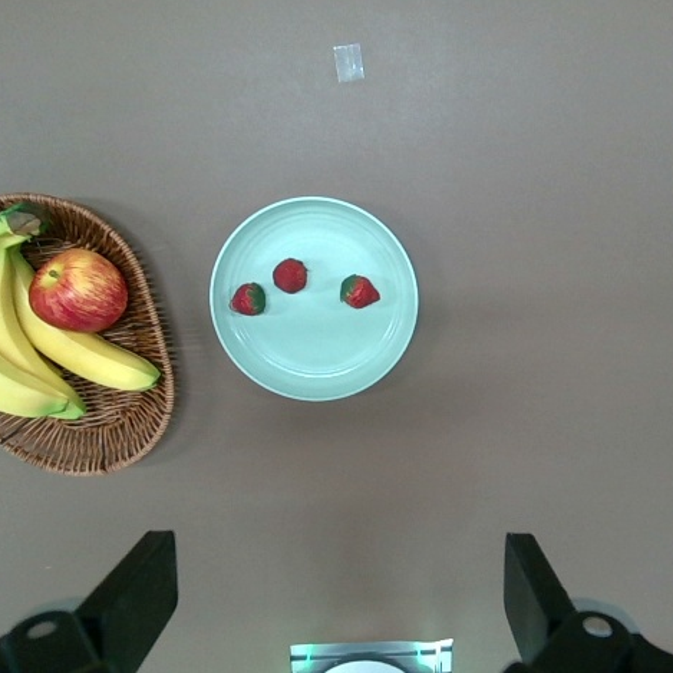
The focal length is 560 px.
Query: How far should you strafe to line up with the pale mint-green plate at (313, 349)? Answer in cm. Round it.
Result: About 5 cm left, I think.
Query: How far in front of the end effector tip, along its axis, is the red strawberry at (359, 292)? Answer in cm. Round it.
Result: 36 cm forward.
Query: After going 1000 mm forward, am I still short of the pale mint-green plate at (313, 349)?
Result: No
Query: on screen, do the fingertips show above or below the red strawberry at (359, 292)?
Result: In the photo, the fingertips are below the red strawberry at (359, 292).
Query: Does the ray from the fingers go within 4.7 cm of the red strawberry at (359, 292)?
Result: No
